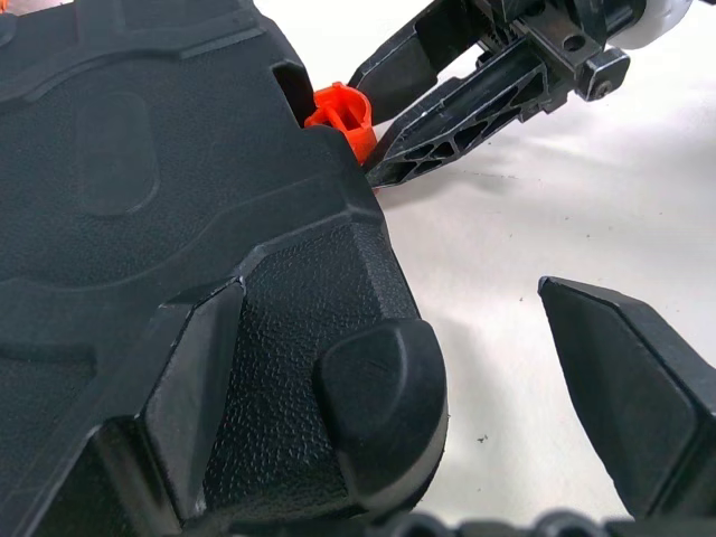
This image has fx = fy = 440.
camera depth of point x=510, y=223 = 0.182 meters
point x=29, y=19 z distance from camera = 0.186 meters
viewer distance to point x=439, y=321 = 0.160 meters
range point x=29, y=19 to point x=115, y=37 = 0.049 meters
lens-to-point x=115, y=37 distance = 0.172 meters
